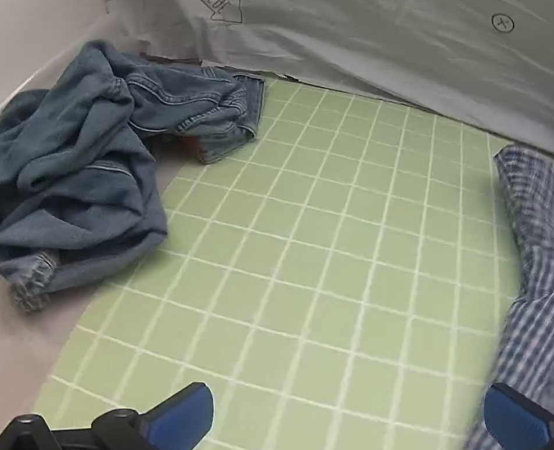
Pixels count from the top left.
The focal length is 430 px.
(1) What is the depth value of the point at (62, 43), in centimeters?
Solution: 50.3 centimeters
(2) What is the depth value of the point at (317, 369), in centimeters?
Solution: 29.9 centimeters
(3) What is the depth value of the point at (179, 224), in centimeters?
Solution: 39.9 centimeters
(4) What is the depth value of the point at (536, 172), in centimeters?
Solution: 38.3 centimeters
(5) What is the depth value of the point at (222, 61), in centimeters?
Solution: 63.3 centimeters
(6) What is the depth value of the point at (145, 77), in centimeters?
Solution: 41.7 centimeters
